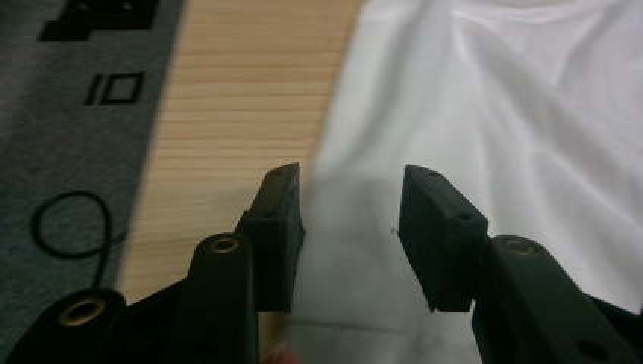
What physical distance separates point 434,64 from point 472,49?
0.085 ft

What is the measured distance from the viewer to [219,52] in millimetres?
171

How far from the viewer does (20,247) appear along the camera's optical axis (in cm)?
71.8

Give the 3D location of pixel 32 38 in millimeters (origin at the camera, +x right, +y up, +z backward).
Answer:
(-906, 451, -1026)

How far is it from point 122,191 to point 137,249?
2.568 ft

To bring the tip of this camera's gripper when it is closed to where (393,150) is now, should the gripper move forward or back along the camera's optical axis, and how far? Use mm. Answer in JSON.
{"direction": "forward", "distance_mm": 33}

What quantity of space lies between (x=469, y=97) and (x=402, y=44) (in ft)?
0.154

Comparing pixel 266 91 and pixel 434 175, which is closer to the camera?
pixel 434 175

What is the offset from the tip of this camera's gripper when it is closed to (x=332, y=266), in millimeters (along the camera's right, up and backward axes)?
(-5, -24, -10)

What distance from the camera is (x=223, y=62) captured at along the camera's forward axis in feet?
0.548

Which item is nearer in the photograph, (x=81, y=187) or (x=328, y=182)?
(x=328, y=182)

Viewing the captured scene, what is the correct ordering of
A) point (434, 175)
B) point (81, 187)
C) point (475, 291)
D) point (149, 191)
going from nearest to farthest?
point (475, 291) → point (434, 175) → point (149, 191) → point (81, 187)

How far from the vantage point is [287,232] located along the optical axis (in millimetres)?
82

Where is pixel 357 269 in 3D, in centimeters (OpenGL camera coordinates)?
(1.3, -3.3, -12.4)

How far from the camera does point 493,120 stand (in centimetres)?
15.6

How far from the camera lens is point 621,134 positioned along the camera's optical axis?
0.498 feet

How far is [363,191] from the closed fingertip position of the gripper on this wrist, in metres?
0.025

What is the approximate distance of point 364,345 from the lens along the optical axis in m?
0.114

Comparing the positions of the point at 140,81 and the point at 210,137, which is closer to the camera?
the point at 210,137

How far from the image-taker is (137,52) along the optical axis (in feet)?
3.312

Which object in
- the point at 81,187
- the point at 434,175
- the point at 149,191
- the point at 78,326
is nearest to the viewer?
the point at 78,326

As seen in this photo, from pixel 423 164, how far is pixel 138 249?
0.390ft

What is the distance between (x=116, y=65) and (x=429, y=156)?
3.672 feet

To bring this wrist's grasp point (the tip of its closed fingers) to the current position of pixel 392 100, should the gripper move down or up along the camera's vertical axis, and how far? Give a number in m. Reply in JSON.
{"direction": "up", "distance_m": 0.047}

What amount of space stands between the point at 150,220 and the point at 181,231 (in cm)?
1.3

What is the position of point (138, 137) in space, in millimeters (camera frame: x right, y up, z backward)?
(-482, 119, -862)

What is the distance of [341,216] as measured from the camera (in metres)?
0.132
